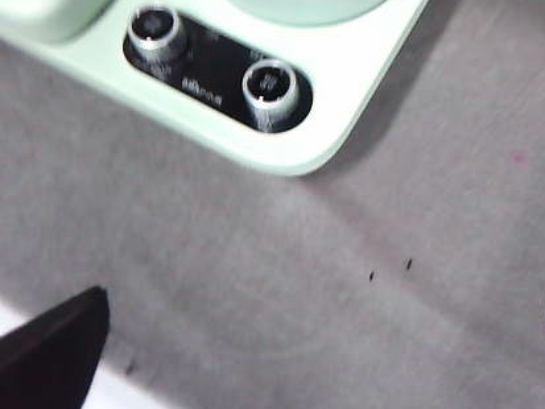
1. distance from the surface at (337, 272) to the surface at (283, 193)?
About 6.7 cm
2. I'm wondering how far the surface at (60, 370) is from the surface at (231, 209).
About 30.5 cm
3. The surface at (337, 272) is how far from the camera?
About 39.1 cm
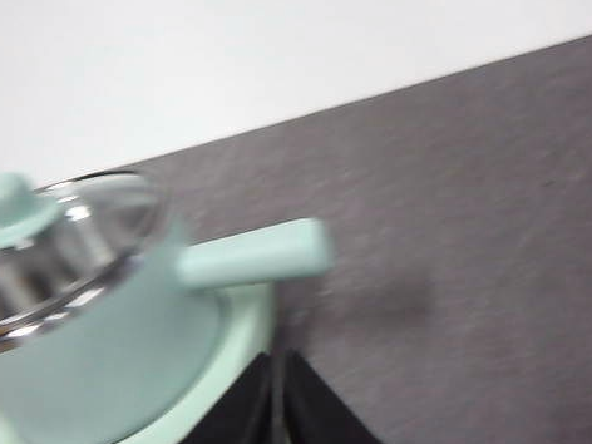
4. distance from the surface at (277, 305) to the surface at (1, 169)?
About 63.5 cm
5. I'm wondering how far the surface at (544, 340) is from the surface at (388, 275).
About 12.4 cm
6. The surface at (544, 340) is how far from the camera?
About 33.4 cm
